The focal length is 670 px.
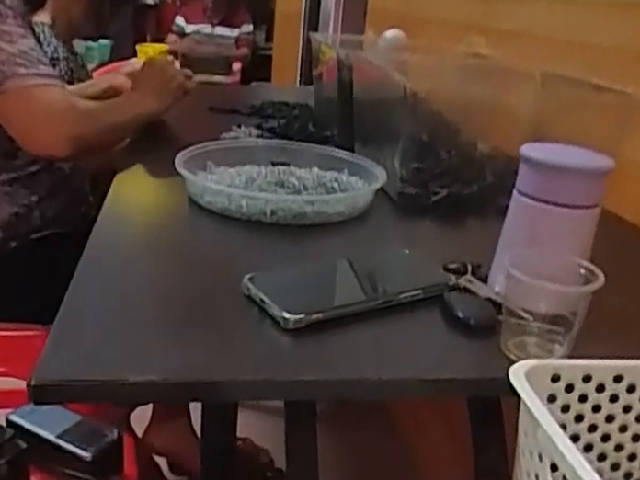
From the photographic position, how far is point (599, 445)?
1.567 ft

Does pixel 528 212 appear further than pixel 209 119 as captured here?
No

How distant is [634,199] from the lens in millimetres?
807

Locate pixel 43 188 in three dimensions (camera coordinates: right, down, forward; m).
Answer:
(-0.424, -0.078, 1.009)

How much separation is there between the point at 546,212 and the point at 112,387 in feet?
1.094

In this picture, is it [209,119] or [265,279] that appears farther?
[209,119]

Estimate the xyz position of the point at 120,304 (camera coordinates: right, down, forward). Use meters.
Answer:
(-0.210, 0.068, 0.695)

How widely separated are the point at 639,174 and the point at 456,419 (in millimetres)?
382

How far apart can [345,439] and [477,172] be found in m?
0.403

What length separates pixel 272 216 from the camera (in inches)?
26.65

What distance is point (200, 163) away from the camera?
32.81 inches

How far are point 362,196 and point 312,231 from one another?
74mm

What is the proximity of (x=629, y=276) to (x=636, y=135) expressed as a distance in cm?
17.5

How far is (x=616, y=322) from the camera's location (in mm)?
716

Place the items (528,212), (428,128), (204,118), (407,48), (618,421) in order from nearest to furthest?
1. (618,421)
2. (528,212)
3. (428,128)
4. (204,118)
5. (407,48)

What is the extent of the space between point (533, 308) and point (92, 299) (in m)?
0.445

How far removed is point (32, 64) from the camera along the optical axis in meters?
0.867

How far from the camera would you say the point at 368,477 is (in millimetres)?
659

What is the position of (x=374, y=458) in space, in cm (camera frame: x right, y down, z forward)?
(5.3, 21.2, 65.2)

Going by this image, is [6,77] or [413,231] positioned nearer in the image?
[413,231]

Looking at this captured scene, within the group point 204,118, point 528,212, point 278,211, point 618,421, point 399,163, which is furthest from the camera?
point 204,118

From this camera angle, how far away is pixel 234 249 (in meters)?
0.690

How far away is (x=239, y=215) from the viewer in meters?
0.693
